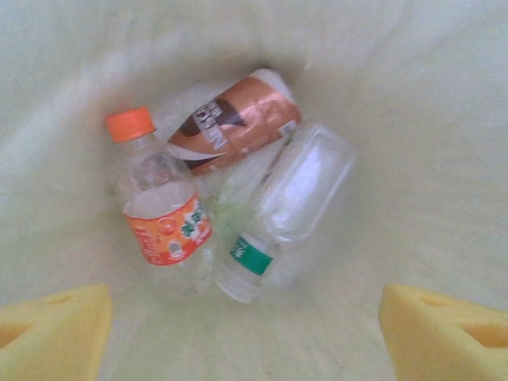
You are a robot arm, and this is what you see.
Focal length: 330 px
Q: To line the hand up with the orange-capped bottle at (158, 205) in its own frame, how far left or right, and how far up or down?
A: 0.059 metres left and 0.044 metres down
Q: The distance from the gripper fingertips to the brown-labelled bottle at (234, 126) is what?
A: 0.184 metres
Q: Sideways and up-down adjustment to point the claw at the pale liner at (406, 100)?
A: 0.098 metres right and 0.027 metres up
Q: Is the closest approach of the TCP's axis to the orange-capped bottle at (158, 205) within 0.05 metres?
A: no
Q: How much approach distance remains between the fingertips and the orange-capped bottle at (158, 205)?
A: 0.128 metres
